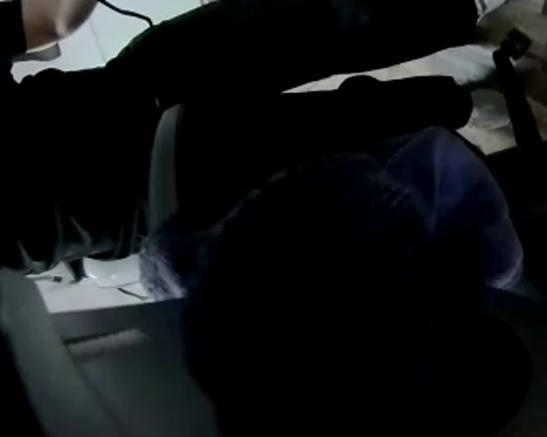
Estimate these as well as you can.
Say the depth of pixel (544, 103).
11.2 inches.
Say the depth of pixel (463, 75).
18.6 inches.
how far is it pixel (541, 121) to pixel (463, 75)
10.5 inches.
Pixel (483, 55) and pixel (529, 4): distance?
7.3 inches.
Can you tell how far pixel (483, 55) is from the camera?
14.8 inches.
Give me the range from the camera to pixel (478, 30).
13.7 inches.
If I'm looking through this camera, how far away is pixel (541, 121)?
12.3 inches.
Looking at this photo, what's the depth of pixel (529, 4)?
7.6 inches.
